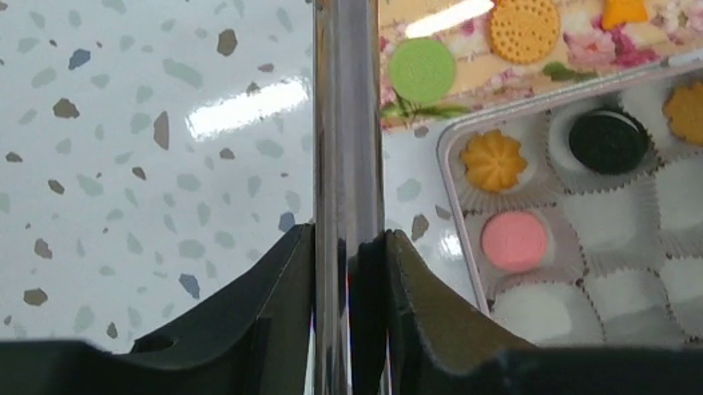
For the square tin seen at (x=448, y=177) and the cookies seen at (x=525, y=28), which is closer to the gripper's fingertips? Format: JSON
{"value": "square tin"}
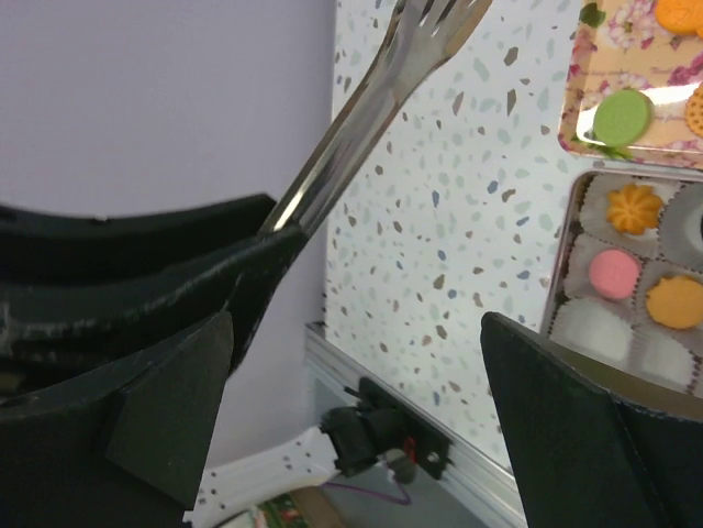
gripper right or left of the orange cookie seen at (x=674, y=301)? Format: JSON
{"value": "left"}
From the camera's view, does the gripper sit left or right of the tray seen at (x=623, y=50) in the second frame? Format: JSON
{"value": "left"}
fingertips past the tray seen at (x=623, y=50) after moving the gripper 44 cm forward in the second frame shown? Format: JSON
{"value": true}
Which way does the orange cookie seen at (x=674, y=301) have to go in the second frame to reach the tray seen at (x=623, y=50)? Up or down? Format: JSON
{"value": "up"}
